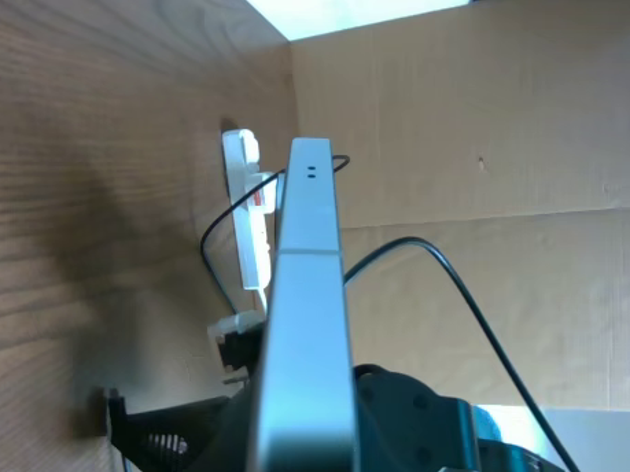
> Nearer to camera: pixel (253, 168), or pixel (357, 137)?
pixel (253, 168)
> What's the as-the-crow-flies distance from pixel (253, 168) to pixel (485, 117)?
0.543 metres
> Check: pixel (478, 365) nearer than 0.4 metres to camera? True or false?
false
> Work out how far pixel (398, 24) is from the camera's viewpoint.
0.891 metres
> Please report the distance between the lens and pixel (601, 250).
0.888 metres
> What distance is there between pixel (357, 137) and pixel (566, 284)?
0.517 metres
